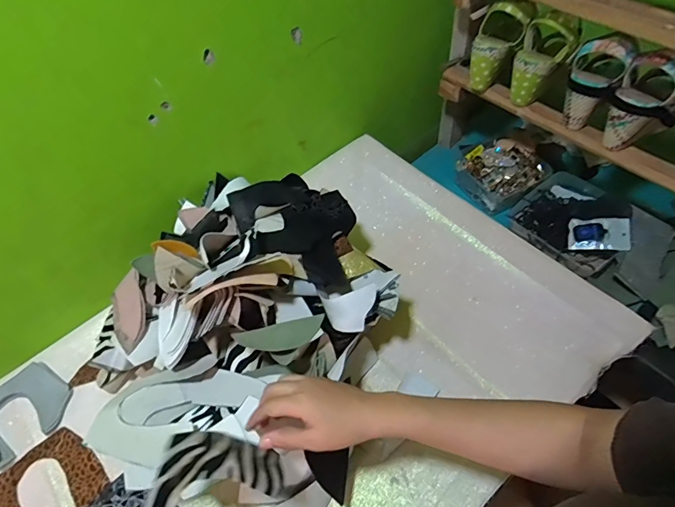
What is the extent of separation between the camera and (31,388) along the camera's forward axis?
2.125 feet

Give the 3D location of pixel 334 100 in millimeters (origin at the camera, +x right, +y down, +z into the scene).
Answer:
(-7, -292, 823)

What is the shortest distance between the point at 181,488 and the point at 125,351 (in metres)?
0.286

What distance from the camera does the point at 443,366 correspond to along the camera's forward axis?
2.087 feet

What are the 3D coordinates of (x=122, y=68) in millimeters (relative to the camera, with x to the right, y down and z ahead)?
(-260, -225, 521)

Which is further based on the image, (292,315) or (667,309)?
(667,309)

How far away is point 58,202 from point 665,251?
100.7cm

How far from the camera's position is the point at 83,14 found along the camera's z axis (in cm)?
46.4

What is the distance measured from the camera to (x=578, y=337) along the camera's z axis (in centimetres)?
62.9

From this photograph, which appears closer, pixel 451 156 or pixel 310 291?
pixel 310 291

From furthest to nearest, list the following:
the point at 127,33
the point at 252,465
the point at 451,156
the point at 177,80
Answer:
the point at 451,156 > the point at 177,80 > the point at 127,33 > the point at 252,465

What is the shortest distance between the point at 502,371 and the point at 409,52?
0.670 m

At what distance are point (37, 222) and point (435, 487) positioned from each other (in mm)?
630

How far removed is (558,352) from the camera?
0.622m

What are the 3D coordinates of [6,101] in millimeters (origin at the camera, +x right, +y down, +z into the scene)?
(-362, -166, 470)

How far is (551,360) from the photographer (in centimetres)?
61.9

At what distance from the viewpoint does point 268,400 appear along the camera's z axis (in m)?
0.428

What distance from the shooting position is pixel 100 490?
0.566 metres

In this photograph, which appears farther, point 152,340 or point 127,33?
point 152,340

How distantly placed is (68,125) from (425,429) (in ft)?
1.767

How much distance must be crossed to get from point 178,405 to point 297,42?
548 mm

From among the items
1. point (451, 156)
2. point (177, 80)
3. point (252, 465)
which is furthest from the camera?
point (451, 156)

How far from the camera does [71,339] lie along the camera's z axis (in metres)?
0.717
